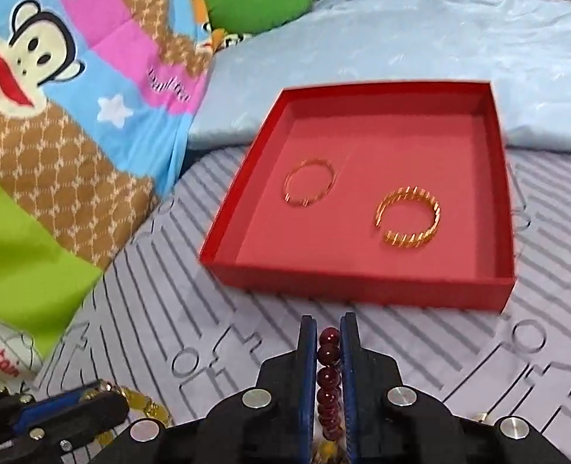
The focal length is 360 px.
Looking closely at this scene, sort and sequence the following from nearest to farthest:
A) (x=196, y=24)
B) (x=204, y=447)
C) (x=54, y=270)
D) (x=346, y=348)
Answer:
(x=204, y=447)
(x=346, y=348)
(x=54, y=270)
(x=196, y=24)

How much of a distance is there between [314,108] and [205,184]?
0.169 meters

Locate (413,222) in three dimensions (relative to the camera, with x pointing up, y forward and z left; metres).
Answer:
(0.008, 0.301, -0.111)

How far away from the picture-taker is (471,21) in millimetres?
631

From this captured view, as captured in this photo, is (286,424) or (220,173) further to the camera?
(220,173)

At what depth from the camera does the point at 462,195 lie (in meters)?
0.300

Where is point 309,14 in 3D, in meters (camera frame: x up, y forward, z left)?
(0.623, 0.909, -0.052)

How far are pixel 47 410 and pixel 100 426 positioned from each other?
0.027 m

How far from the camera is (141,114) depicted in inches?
21.23

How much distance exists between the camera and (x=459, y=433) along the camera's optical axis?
0.061 m

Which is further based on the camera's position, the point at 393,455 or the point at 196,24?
the point at 196,24

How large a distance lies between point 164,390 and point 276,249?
0.530 feet

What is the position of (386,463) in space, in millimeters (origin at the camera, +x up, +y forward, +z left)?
(-49, 63, -20)

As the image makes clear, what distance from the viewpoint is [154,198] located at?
485 mm

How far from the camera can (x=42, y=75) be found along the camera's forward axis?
42.7 cm

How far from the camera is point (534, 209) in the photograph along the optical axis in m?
0.279

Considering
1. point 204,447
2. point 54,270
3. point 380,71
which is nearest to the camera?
point 204,447

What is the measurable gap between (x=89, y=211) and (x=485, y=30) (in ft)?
2.580

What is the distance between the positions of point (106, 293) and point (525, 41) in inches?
31.21

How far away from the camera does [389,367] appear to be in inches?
3.52

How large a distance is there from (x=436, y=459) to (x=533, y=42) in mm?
745

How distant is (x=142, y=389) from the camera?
27.0 centimetres

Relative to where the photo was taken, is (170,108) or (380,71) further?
(170,108)
